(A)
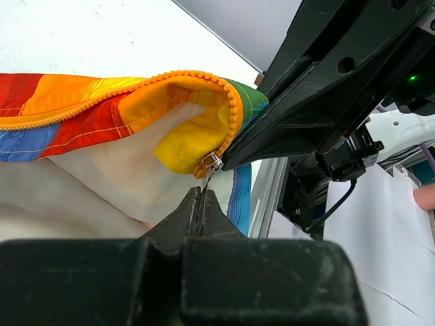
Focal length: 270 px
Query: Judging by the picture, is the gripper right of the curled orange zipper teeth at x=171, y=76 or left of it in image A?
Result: Right.
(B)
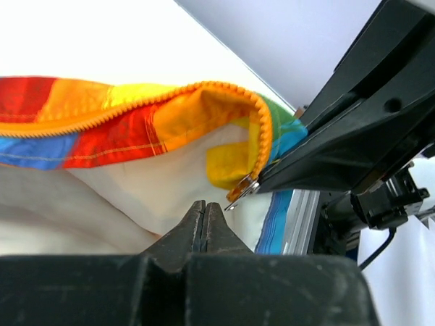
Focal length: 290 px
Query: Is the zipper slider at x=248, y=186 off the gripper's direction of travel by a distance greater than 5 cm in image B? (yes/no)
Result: No.
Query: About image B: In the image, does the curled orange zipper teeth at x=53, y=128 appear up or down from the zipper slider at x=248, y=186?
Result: Up.
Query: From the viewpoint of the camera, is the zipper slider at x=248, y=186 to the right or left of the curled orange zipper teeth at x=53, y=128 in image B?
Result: Right.
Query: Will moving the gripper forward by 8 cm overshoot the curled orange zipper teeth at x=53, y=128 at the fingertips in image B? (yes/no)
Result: Yes.
